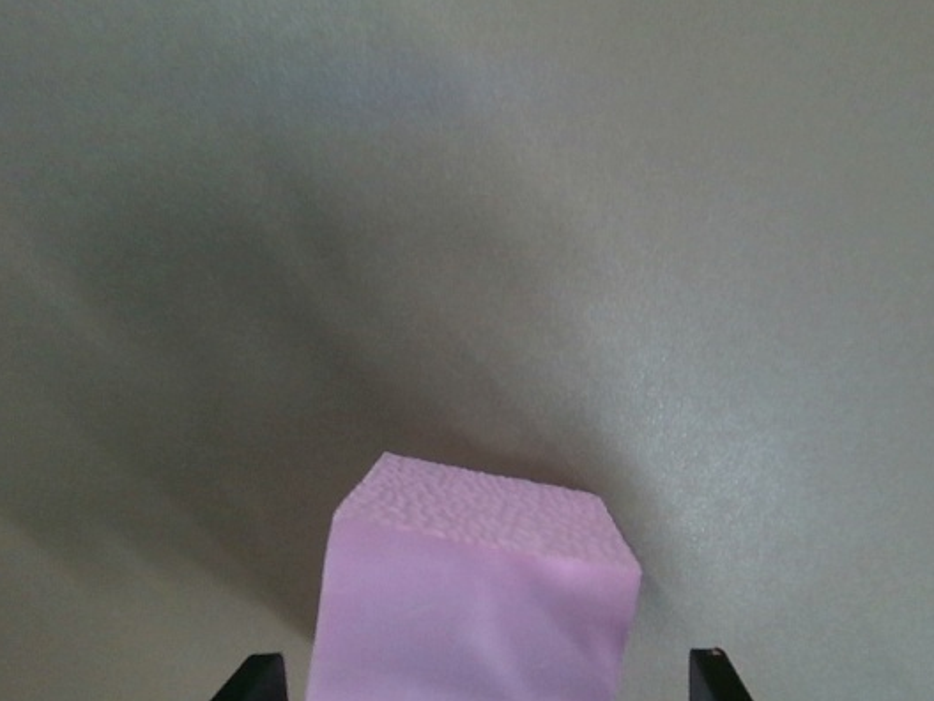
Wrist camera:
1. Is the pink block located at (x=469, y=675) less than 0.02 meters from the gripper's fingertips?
No
